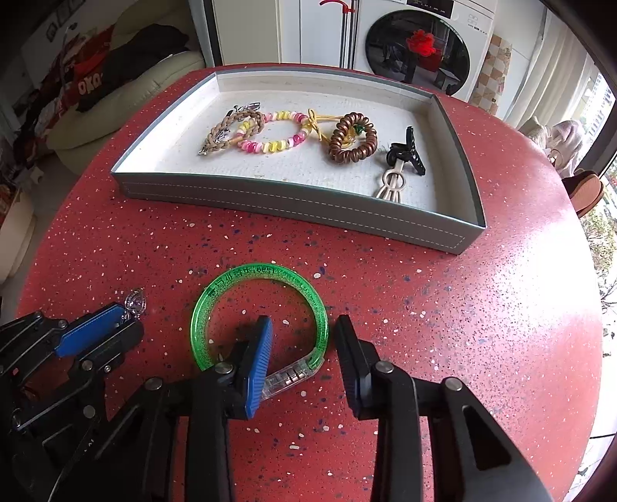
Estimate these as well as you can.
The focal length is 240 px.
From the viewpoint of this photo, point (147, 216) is 0.167 m away.
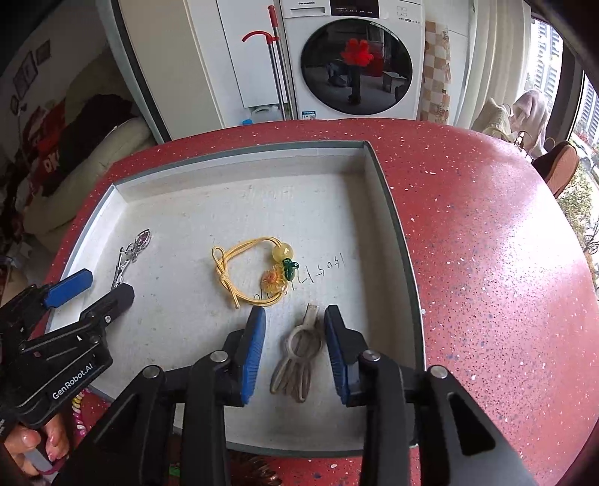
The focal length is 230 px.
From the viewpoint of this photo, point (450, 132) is 0.239 m away.
